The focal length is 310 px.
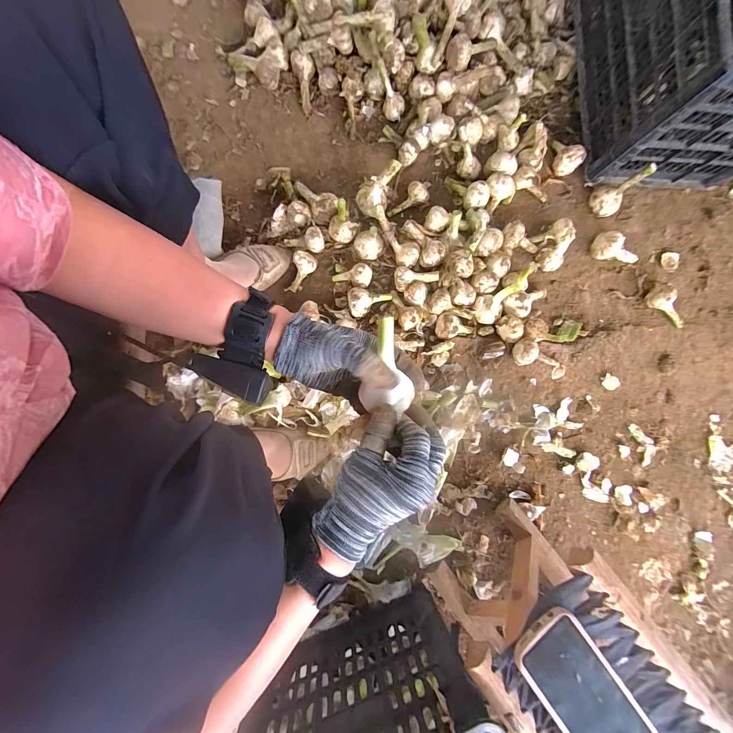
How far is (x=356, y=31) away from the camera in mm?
587

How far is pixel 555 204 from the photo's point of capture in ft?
2.084

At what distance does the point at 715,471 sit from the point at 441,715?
645 mm

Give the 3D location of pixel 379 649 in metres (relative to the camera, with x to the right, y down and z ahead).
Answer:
(0.018, 0.394, 0.434)

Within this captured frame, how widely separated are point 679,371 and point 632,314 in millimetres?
132

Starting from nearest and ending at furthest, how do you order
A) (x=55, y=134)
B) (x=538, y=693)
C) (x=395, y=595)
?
(x=55, y=134) < (x=538, y=693) < (x=395, y=595)

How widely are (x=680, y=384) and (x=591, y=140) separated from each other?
0.504 meters

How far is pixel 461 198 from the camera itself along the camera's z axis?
0.625m

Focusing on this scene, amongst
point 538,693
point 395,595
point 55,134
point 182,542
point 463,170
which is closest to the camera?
point 182,542

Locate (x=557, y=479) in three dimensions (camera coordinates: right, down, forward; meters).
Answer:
(0.339, 0.202, 0.555)

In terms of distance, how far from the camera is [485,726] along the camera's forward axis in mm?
301

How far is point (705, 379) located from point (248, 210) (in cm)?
93.8

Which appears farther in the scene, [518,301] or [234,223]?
[234,223]

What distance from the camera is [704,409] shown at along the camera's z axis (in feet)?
1.925

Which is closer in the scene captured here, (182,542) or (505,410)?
(182,542)

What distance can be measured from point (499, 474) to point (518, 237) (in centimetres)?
43.2

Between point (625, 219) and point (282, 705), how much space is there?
0.989m

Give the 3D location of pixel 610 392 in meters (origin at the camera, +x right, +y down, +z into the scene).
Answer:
(0.452, 0.048, 0.579)

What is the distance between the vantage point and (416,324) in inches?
21.59

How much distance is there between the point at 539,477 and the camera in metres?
0.554

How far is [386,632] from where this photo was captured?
0.458 metres

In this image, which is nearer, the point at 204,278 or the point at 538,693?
the point at 204,278

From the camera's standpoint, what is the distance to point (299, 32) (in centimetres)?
63.1
